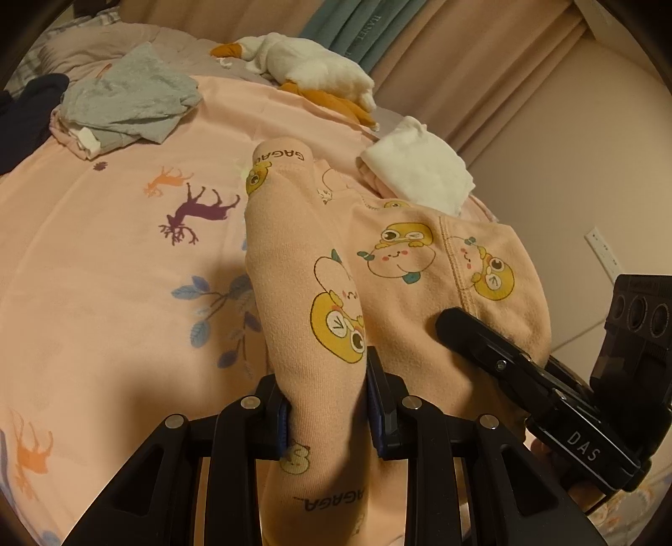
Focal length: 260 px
pixel (x=192, y=214) distance from lens (cm) = 27.3
pixel (x=222, y=209) distance from lens (cm) = 30.2
pixel (x=265, y=232) distance from lens (cm) = 10.0
pixel (x=225, y=333) distance from lens (cm) = 21.7
pixel (x=399, y=131) distance from lens (cm) = 51.7
pixel (x=192, y=254) distance from lens (cm) = 24.6
pixel (x=122, y=218) distance from viewpoint (cm) = 21.3
